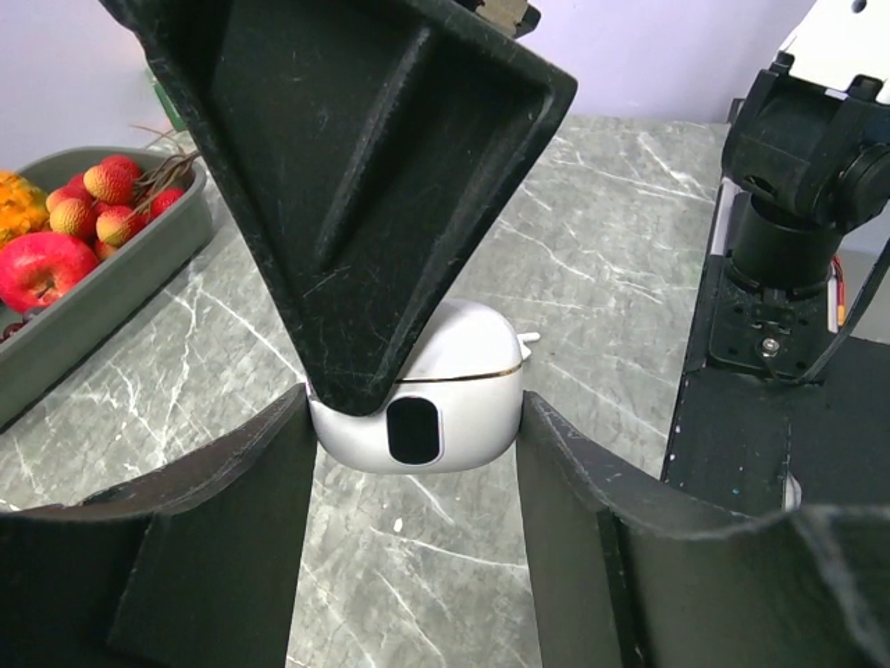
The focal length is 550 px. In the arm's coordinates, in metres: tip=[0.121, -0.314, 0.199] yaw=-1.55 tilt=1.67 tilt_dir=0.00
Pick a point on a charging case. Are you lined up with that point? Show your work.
Charging case: pixel (449, 416)
Going straight down, the gripper lands at: (421, 402)
Offset right in the picture ≈ 0.010 m
Offset up in the picture ≈ -0.016 m
Picture right, in the arm's axes = (cos(yaw), sin(yaw)) = (cos(-1.55), sin(-1.55)) = (0.021, -1.000)
Picture up, in the arm's axes = (-sin(yaw), cos(yaw)) = (1.000, 0.021)
Move = offset right × picture right + offset up × picture up = 0.010 × (0.021, -1.000) + (-0.016) × (1.000, 0.021) = (-0.016, -0.010) m
New position = tip + move = (0.121, -0.314) + (-0.016, -0.010) = (0.105, -0.324) m
Length of the move = √((-0.016)² + (-0.010)²) = 0.019 m
Lined up (within 0.02 m)? 0.019 < 0.02, so yes
